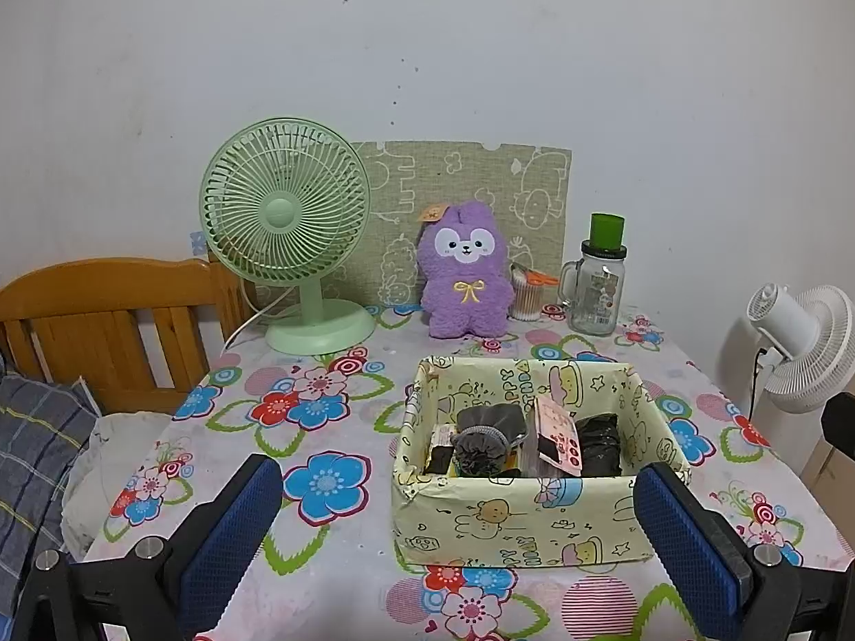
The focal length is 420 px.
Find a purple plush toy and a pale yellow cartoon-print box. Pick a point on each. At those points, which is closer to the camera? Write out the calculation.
Purple plush toy: pixel (460, 252), depth ≈ 63.0 cm
Pale yellow cartoon-print box: pixel (483, 523), depth ≈ 25.3 cm
Comparison: 25.3 < 63.0
Closer to the camera: pale yellow cartoon-print box
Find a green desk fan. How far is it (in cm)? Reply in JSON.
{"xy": [285, 193], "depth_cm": 44.3}
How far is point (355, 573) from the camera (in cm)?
27.9
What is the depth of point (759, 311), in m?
0.687
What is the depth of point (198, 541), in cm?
6.4
